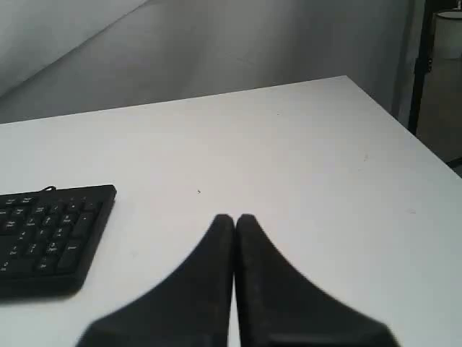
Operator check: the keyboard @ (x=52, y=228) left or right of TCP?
Left.

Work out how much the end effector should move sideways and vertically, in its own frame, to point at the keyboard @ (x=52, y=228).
16.9 cm to the left / 10.6 cm down.

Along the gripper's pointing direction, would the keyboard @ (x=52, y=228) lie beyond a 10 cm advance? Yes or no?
Yes.

